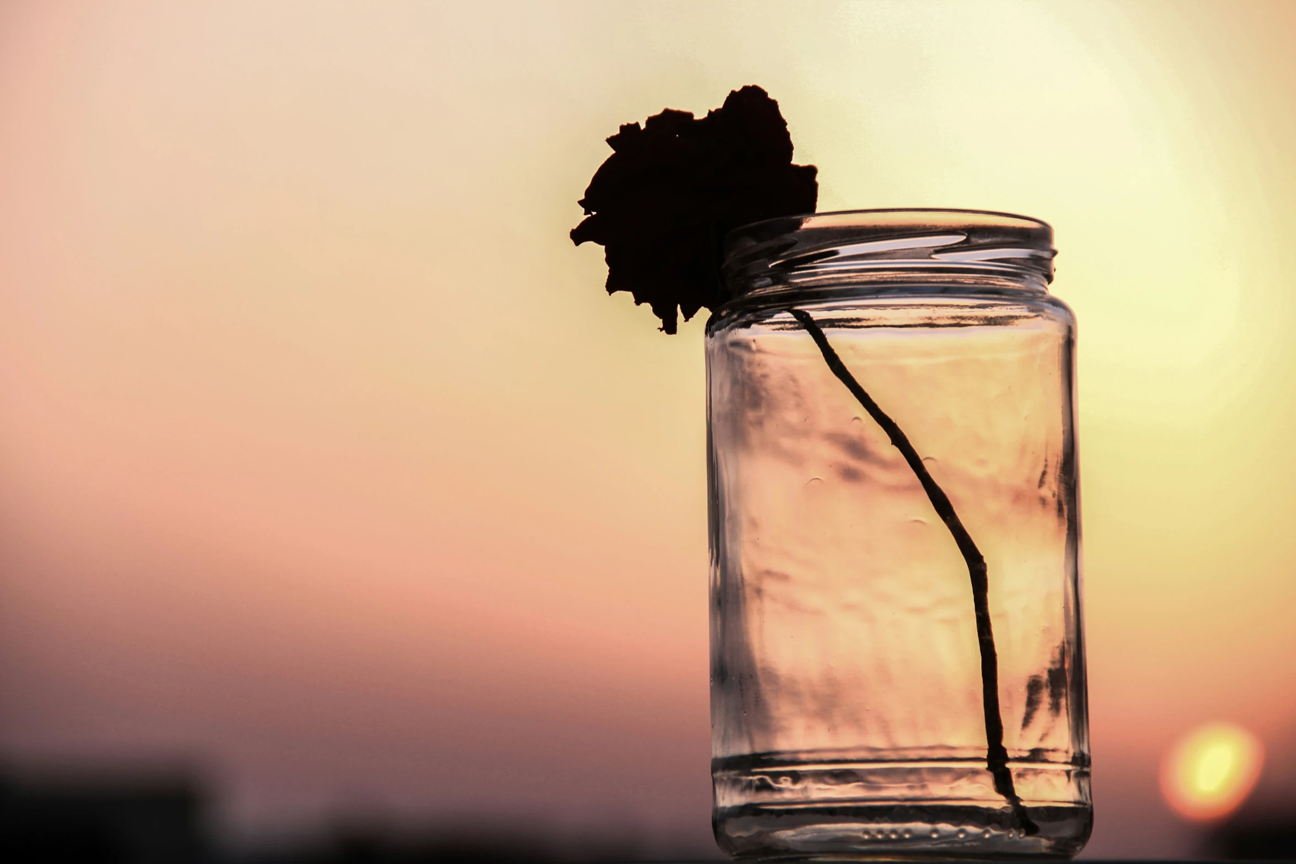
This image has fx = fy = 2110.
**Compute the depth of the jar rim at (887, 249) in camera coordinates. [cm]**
44.7 cm

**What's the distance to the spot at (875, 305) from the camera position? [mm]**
451 mm

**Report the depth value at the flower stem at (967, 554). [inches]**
17.1 in

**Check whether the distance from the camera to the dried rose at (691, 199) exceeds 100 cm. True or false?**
False

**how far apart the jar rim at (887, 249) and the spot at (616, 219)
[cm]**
6.0 cm

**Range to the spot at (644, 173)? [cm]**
45.8 cm

